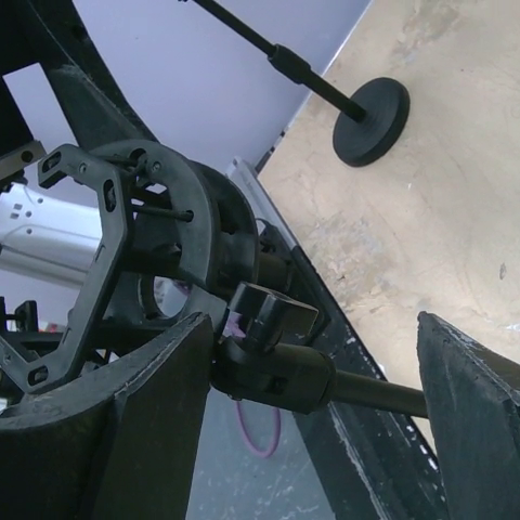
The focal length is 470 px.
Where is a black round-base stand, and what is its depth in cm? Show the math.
Position in the image: (364, 140)
Edges: (345, 163), (397, 81)
Apparent size = √((397 − 345)² + (163 − 81)²) = 97 px
Actual size ≈ 10.6 cm
Depth = focal length × actual size ÷ apparent size = 470 × 10.6 ÷ 97 = 51.4 cm
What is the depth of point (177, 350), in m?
0.113
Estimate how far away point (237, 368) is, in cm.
14.1
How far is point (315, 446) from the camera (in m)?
0.457
